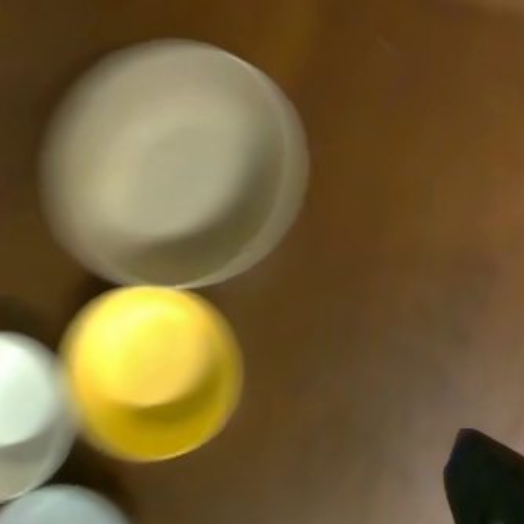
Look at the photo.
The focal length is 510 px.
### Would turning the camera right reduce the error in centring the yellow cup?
No.

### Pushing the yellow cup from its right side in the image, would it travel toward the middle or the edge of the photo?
The edge.

